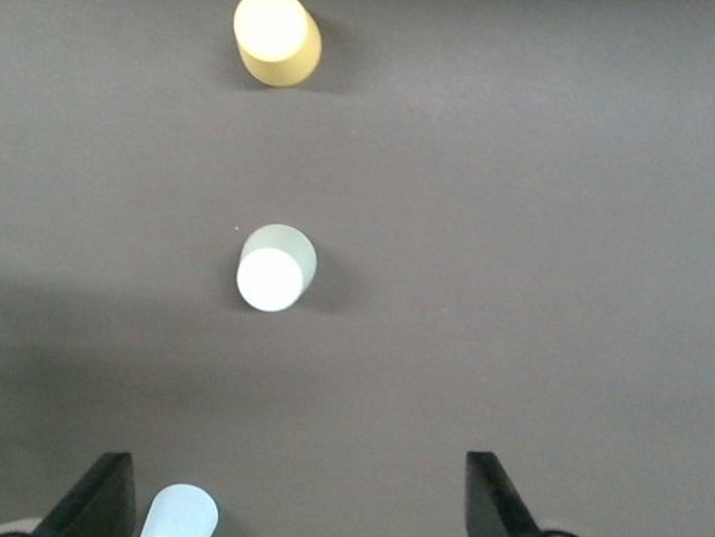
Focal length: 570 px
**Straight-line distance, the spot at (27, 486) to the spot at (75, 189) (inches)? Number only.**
13.4

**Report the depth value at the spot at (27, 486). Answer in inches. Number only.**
23.9

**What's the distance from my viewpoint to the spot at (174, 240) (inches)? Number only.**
22.2

